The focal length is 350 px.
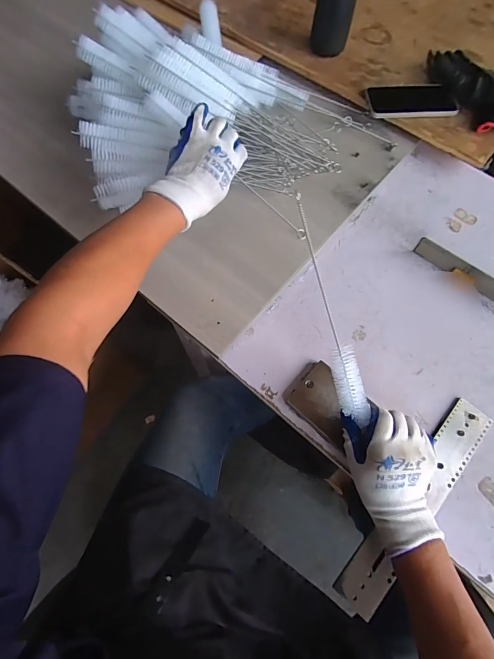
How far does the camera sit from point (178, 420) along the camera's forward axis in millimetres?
565

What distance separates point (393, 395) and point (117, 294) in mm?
393

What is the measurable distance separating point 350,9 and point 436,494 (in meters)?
0.830

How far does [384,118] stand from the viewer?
2.159ft

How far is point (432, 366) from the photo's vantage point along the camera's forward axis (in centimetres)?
51.4

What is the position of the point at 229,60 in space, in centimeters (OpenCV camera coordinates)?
(-3.0, -46.1, 59.9)

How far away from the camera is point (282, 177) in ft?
1.956

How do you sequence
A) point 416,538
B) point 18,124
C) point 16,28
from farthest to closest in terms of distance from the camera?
point 16,28 → point 18,124 → point 416,538

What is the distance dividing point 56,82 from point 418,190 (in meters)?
0.789

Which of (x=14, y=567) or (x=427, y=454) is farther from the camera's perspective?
(x=427, y=454)

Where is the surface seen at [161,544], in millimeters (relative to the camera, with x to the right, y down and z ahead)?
(-115, 289, 472)

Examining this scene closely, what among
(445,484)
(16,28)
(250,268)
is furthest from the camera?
(16,28)

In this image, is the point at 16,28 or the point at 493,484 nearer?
the point at 493,484

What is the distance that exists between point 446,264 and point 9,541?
0.623 meters

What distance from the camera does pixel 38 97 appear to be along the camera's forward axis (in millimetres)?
737

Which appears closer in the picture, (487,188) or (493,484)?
(493,484)

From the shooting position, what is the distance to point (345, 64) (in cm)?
70.1

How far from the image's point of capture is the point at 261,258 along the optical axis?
1.839ft

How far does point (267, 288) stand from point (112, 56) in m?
0.437

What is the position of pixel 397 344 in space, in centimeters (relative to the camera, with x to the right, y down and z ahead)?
(22.8, 2.2, 53.1)

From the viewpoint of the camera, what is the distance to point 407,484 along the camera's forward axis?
386 mm

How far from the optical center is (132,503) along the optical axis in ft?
1.619

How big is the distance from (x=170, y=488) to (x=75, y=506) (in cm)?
67.3
